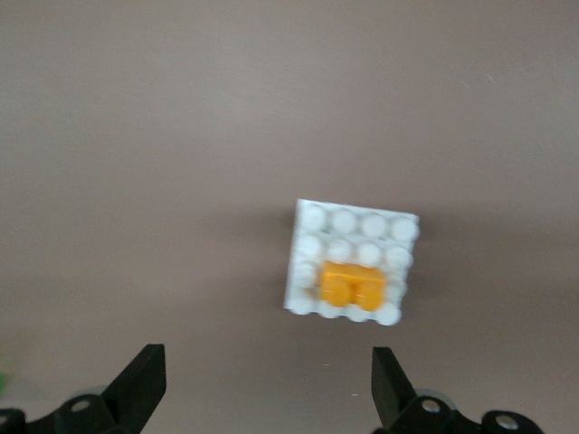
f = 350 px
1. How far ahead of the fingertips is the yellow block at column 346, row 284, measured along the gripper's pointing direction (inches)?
Looks like 7.3 inches.
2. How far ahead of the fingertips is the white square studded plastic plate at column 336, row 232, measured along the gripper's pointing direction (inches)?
Looks like 8.4 inches.
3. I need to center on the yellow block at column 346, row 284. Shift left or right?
Confirmed: right.
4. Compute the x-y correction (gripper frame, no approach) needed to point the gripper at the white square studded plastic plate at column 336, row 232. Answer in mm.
Go 58 millimetres to the right and 31 millimetres up.
